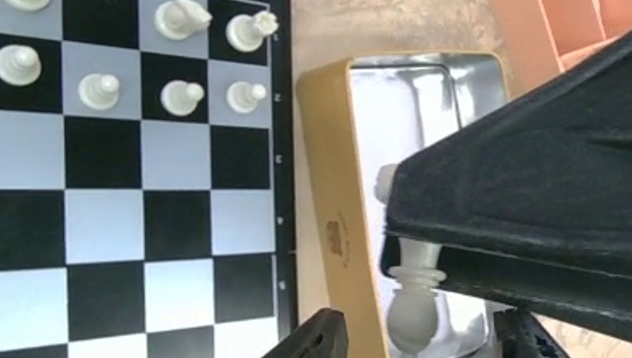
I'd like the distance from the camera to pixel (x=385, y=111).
41.7 centimeters
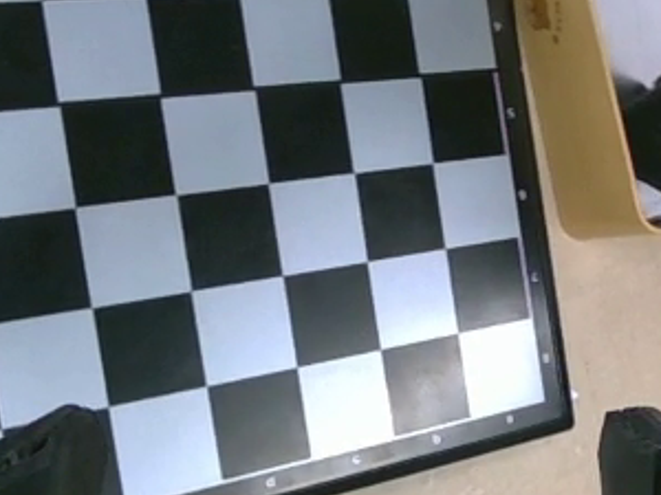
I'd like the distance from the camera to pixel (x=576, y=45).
34.1 centimeters
